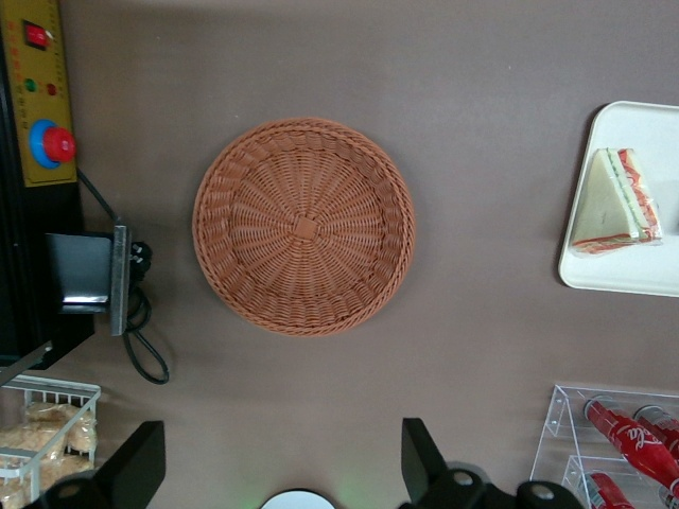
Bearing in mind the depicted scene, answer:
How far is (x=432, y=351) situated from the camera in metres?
0.651

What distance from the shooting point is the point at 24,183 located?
46.4 cm

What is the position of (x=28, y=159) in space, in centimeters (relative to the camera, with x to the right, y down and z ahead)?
(-36.0, -11.5, 46.8)

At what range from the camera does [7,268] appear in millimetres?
456

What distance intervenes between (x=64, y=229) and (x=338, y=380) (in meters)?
0.449

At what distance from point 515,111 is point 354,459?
603 millimetres

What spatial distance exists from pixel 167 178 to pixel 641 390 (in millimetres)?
814

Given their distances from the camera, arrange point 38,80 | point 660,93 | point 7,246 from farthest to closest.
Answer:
1. point 660,93
2. point 38,80
3. point 7,246

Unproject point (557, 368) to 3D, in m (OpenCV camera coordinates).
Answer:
(0.347, 0.176, 0.661)

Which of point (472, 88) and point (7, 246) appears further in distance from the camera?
point (472, 88)

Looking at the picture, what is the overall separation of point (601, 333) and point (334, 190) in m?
0.476

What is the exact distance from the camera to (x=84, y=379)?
2.167ft

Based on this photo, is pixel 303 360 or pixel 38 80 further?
pixel 303 360

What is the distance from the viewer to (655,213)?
0.500 m

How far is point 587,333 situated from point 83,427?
80.8 cm

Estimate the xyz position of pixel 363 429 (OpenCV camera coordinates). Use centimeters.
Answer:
(3.5, 28.6, 68.8)

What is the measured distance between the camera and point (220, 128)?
22.08 inches

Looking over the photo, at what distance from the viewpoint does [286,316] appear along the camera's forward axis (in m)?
0.591

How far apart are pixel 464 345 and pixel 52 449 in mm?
647

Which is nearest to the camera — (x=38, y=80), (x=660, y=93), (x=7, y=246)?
(x=7, y=246)

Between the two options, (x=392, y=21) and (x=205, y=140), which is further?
(x=205, y=140)

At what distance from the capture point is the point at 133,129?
1.840ft

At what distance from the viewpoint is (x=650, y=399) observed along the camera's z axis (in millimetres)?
675
